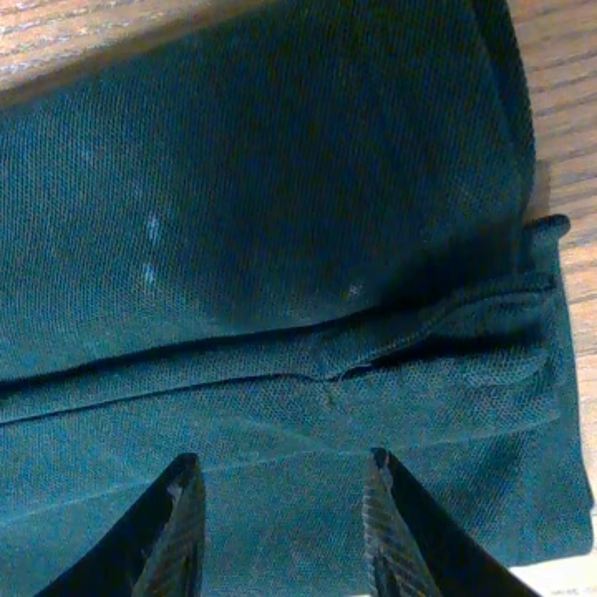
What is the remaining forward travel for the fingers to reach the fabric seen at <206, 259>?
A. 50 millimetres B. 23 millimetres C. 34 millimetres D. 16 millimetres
A. 50 millimetres
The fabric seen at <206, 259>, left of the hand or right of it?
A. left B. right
A. left
